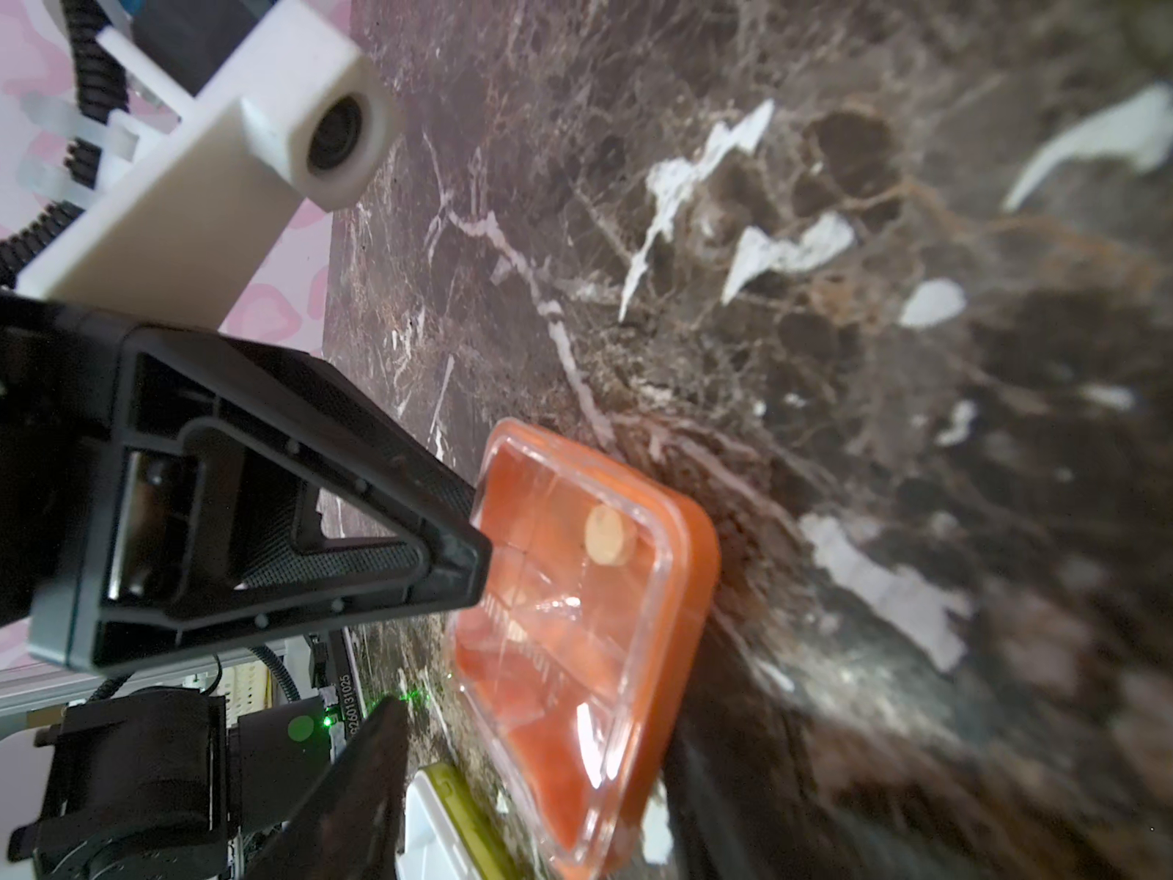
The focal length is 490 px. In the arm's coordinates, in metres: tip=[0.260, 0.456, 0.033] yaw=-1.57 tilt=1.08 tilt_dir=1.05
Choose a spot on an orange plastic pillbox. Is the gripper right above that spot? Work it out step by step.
Orange plastic pillbox: at (590, 753)
Spot straight below the gripper: (579, 706)
Gap right in the image ~ 0.004 m
Gap up in the image ~ -0.007 m
Image right, in the arm's axes = (cos(yaw), sin(yaw)) = (cos(-1.57), sin(-1.57)) = (0.001, -1.000)
Image up, in the arm's axes = (-sin(yaw), cos(yaw)) = (1.000, 0.001)
Move = gap right * image right + gap up * image up = 0.004 * (0.001, -1.000) + (-0.007) * (1.000, 0.001) = (-0.007, -0.004) m
New position = tip + move = (0.260, 0.456) + (-0.007, -0.004) = (0.253, 0.452) m
Distance to move = sqrt((-0.007)**2 + (-0.004)**2) = 0.008 m
Lined up (within 0.02 m)? 0.008 < 0.02, so yes
